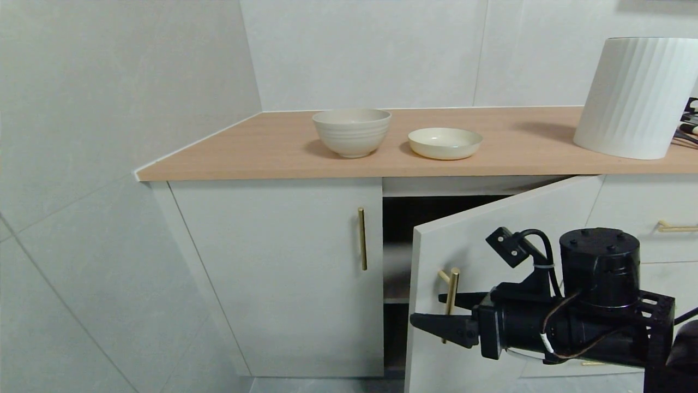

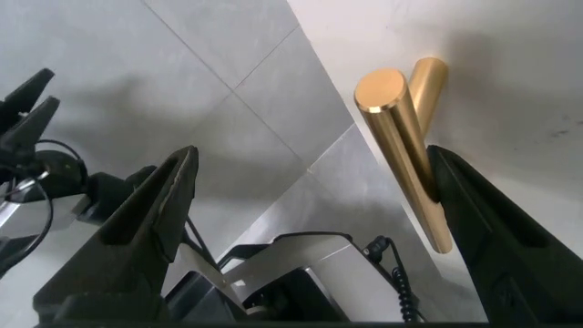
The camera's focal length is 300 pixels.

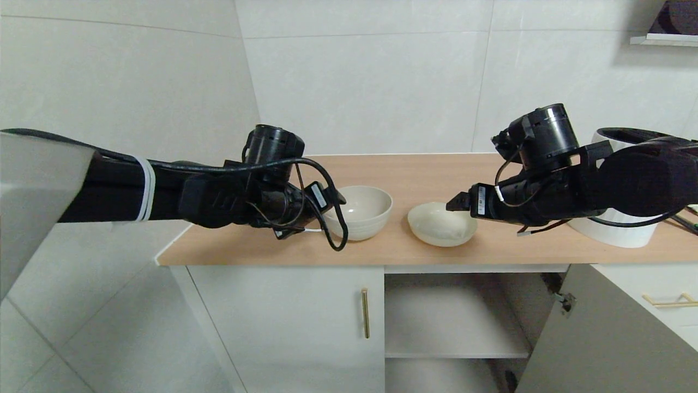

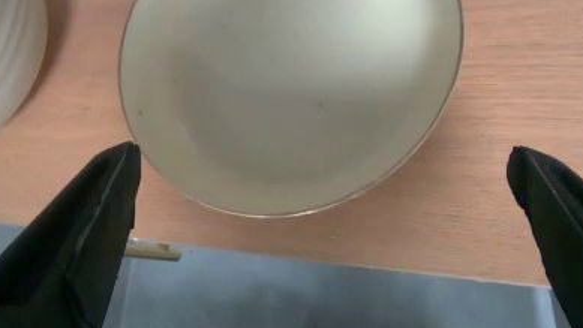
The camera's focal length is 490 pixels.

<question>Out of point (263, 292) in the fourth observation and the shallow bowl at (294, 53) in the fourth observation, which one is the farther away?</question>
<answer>Point (263, 292) in the fourth observation.</answer>
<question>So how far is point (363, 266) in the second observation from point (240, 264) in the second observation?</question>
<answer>0.276 m.</answer>
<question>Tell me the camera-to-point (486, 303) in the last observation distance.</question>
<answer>0.925 m.</answer>
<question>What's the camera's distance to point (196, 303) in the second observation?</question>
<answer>0.436 m.</answer>
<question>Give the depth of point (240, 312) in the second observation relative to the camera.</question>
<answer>0.449 m.</answer>
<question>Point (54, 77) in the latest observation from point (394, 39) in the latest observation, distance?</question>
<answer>0.208 m.</answer>
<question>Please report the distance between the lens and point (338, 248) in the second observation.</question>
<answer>0.570 m.</answer>
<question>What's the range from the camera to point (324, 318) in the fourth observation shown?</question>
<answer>0.985 m.</answer>
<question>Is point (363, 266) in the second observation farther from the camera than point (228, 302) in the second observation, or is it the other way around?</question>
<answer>Point (363, 266) in the second observation.</answer>
